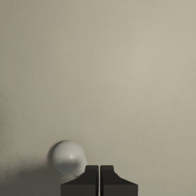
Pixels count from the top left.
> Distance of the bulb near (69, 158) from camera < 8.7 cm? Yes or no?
No
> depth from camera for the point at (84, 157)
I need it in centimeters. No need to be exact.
Roughly 20 cm
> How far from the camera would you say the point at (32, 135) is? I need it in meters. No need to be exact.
Roughly 0.22 m
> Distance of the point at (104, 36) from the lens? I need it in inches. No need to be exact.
Roughly 8 in
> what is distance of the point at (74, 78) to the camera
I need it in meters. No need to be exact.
Roughly 0.21 m
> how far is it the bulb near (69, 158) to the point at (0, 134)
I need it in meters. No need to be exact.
Roughly 0.09 m
